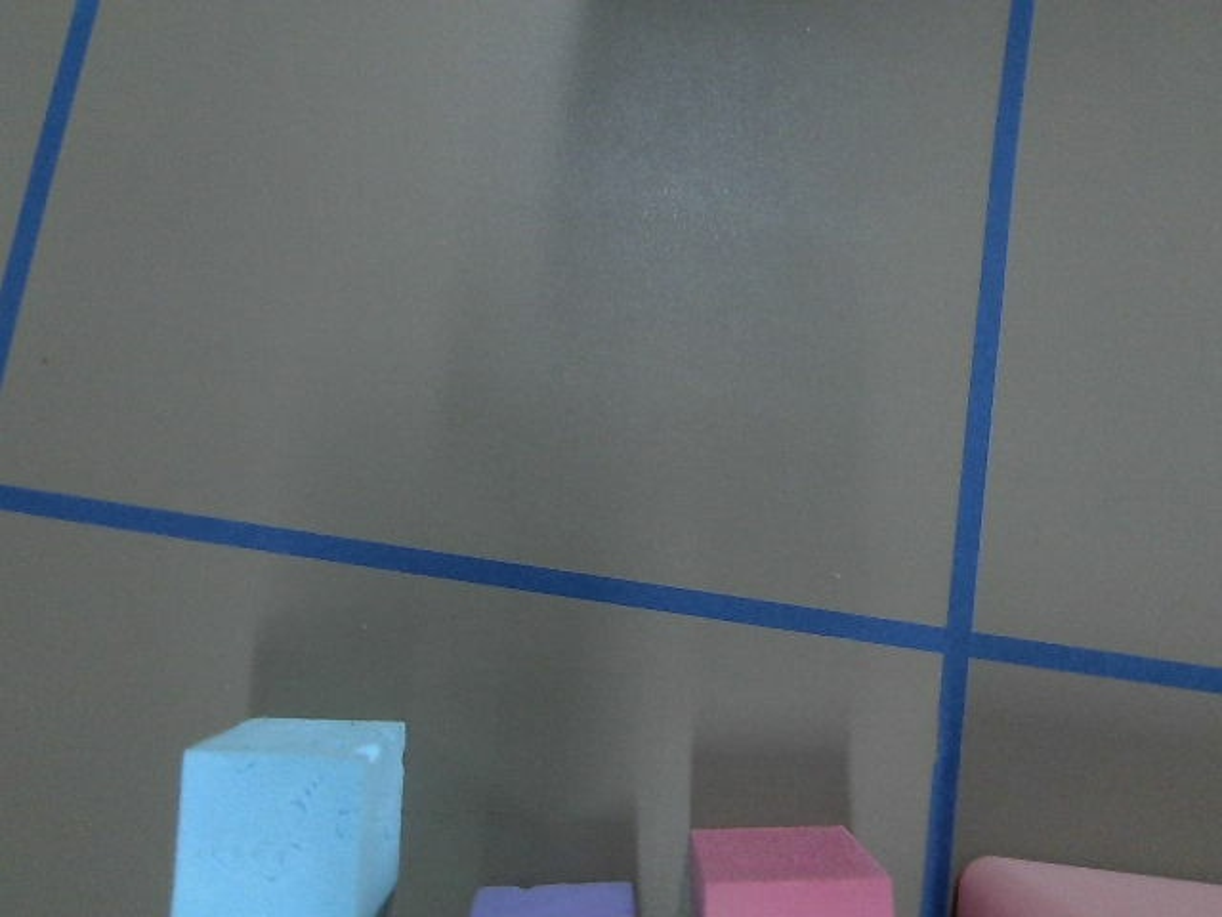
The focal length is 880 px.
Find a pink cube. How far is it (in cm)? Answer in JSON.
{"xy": [749, 870], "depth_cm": 29.1}
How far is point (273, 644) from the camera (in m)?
0.345
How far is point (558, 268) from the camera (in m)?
0.367
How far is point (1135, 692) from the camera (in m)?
0.347
